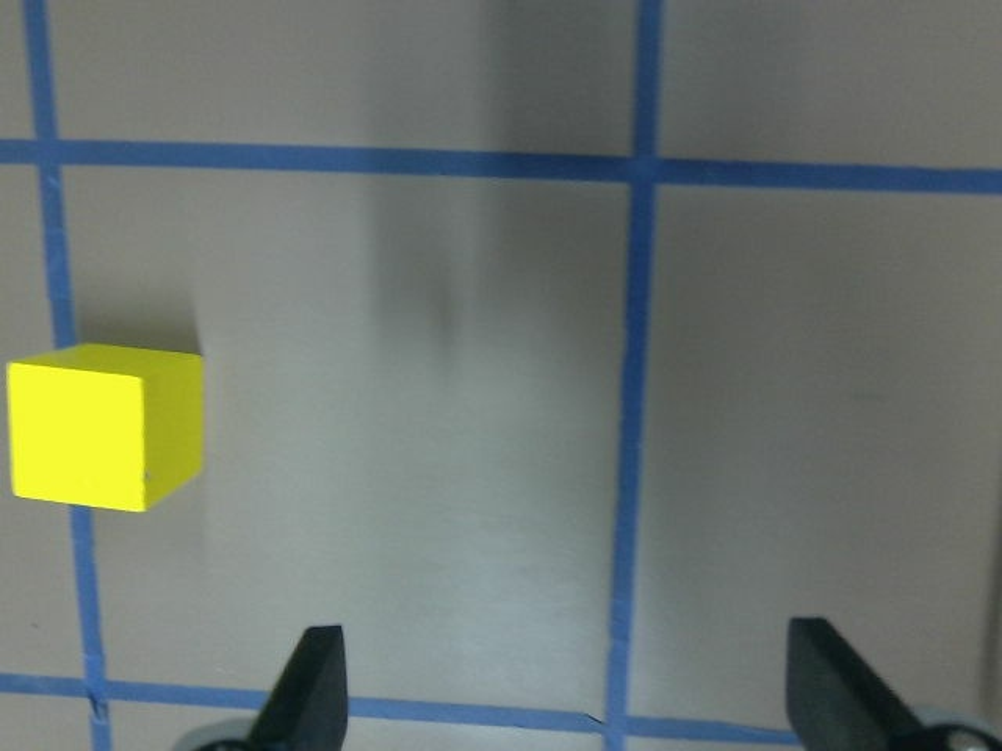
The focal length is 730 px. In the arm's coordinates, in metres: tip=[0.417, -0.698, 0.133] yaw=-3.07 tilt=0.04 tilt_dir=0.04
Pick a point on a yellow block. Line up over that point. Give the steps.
Yellow block: at (105, 418)
Going straight down, the gripper lands at: (552, 476)
Error right in the picture ≈ -0.169 m
Error up in the picture ≈ 0.033 m
Picture right, in the arm's axes = (cos(yaw), sin(yaw)) = (cos(-3.07), sin(-3.07)) = (-0.997, -0.072)
Picture up, in the arm's axes = (-sin(yaw), cos(yaw)) = (0.072, -0.997)
Move = error right × picture right + error up × picture up = -0.169 × (-0.997, -0.072) + 0.033 × (0.072, -0.997) = (0.171, -0.021) m
Goal = tip + move = (0.417, -0.698) + (0.171, -0.021) = (0.588, -0.719) m
Length of the move = √(0.171² + (-0.021)²) = 0.172 m
Lined up before moving (within 0.02 m)? 0.172 ≥ 0.02, so no
